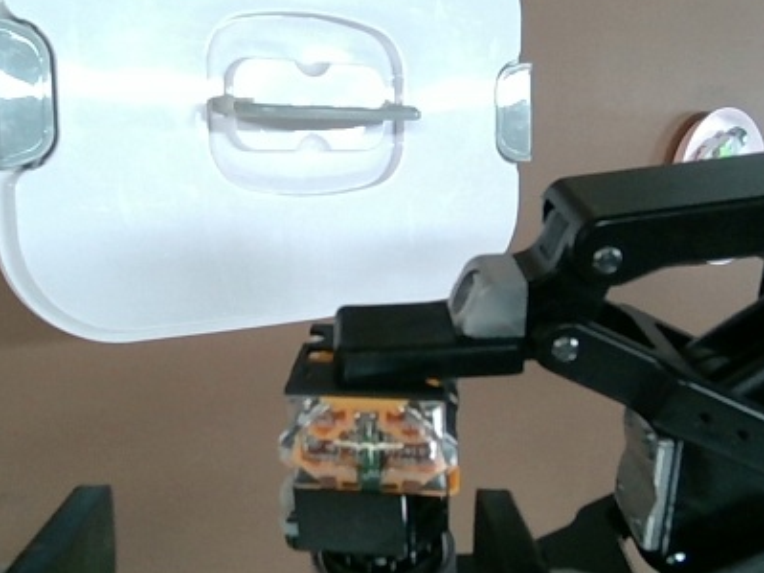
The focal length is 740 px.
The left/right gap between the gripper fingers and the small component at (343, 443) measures one centimetre right.
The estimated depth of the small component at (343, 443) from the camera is fifteen centimetres.
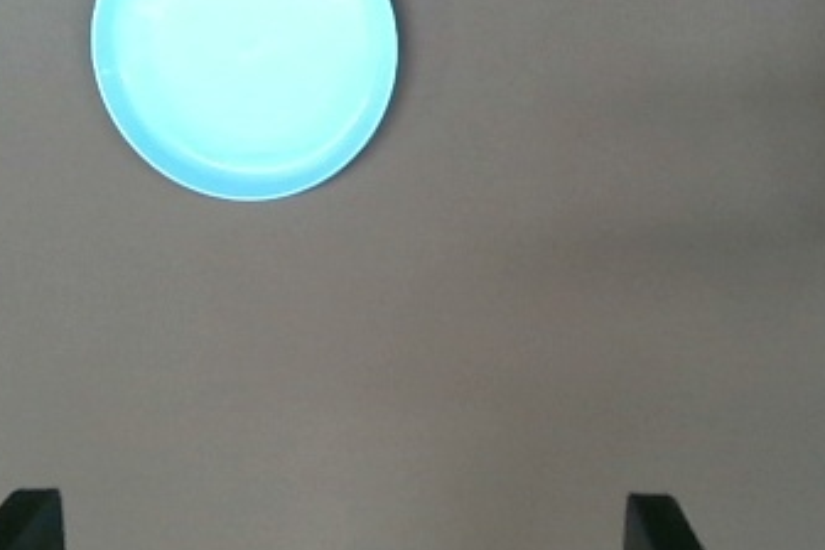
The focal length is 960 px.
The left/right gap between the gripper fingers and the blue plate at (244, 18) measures nine centimetres left.
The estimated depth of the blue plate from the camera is fifty-seven centimetres.
